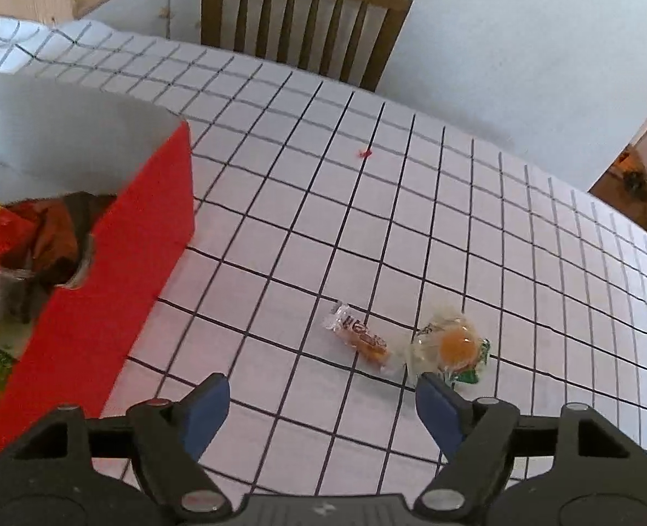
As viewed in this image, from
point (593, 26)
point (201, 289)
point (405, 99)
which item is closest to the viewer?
point (201, 289)

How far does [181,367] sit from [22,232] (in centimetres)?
13.7

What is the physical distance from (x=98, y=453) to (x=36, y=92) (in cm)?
27.2

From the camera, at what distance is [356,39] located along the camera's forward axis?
2.760ft

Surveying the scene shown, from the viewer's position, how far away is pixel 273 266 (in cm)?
30.2

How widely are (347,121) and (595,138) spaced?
102.6 cm

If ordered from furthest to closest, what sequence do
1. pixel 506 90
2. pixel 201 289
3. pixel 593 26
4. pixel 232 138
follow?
1. pixel 506 90
2. pixel 593 26
3. pixel 232 138
4. pixel 201 289

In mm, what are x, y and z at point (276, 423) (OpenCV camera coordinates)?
(-29, 99, 240)

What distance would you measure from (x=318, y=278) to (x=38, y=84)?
259 millimetres

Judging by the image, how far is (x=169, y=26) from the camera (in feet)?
2.363

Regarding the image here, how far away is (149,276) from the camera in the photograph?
0.785 ft

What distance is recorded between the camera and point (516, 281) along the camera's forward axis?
1.143 feet

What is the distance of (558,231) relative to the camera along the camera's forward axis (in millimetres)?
405

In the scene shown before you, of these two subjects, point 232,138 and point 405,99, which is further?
point 405,99

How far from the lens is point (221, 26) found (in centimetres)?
71.2

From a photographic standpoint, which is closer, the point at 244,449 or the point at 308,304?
the point at 244,449

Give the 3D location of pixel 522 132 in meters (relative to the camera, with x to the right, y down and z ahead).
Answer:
(0.593, -0.394, 1.082)

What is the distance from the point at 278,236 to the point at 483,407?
9.54 inches

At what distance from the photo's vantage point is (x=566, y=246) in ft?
1.297

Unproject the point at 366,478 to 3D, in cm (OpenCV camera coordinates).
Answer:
(2.7, 13.4, 23.1)

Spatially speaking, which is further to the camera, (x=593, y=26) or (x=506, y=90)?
(x=506, y=90)

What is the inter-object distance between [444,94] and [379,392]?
102.4cm

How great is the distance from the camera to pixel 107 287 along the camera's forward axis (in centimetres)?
18.8
